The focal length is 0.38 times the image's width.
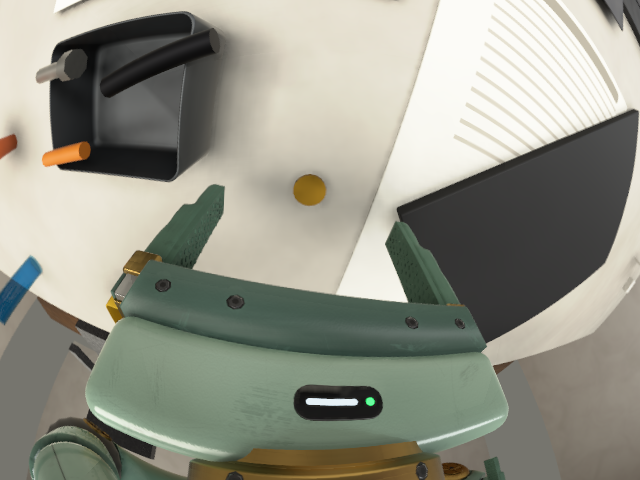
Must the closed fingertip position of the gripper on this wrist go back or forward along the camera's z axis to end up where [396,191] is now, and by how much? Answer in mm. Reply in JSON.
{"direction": "forward", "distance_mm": 38}

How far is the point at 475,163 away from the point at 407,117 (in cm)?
7.8

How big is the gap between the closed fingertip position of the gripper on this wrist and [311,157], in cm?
5.2

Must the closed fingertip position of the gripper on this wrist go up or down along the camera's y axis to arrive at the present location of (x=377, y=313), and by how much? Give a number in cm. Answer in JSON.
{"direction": "down", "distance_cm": 3.6}

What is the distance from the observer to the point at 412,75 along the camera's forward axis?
13.8 cm

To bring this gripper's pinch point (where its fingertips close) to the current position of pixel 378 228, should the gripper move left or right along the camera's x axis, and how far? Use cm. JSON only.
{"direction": "right", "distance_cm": 5.8}

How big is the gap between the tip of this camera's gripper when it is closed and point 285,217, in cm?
5.7

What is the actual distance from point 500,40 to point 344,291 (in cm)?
28.8

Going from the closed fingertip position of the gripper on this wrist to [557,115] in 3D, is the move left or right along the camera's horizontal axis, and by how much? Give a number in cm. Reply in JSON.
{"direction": "right", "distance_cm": 24.8}

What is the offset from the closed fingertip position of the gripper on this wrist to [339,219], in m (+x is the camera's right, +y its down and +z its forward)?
(0.023, -0.002, 0.055)

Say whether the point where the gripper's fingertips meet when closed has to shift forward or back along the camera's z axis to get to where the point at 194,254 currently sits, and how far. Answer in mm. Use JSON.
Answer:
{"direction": "back", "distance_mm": 50}

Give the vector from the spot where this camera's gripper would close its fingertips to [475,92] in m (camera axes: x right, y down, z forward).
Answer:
(0.129, -0.101, -0.014)

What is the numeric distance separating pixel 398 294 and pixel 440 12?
0.910 ft

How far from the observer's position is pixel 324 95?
148 millimetres

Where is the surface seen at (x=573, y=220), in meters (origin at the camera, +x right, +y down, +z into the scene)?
(0.340, -0.026, 0.195)

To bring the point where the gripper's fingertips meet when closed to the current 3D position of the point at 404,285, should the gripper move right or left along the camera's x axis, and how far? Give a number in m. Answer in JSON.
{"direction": "right", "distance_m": 0.054}

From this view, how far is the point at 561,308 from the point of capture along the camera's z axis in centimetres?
36.5

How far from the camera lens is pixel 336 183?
0.187 meters

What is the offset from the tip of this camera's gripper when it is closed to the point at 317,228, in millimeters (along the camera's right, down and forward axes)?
(4, 5, 59)

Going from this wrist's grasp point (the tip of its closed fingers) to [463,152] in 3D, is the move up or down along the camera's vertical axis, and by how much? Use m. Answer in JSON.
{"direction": "up", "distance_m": 0.058}
